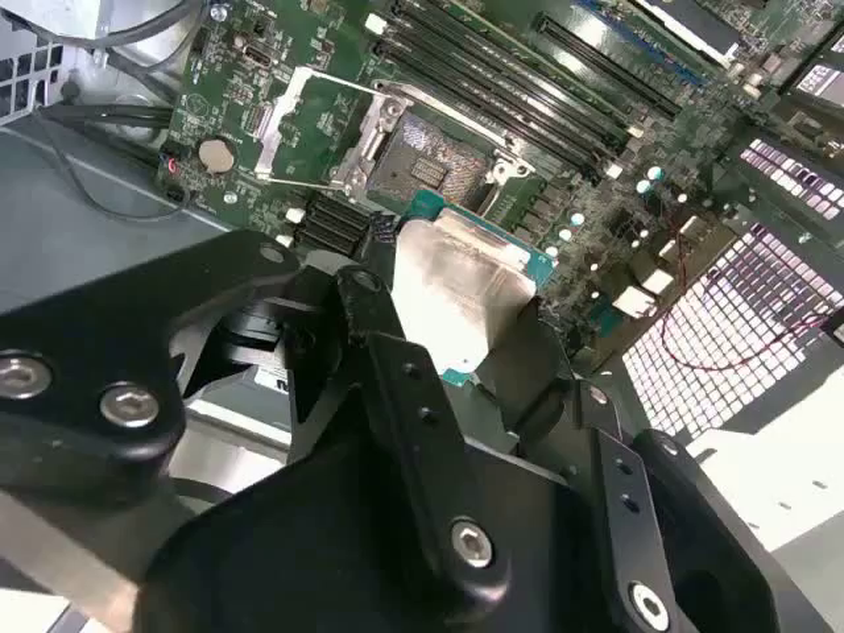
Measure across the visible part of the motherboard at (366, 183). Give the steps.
Actual span ≈ 33.4 cm
Edges: (160, 183), (716, 183)
Apparent span = 716 - 160 = 556 px
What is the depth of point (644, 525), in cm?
8.0
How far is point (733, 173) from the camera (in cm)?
29.3
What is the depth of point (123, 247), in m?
0.272
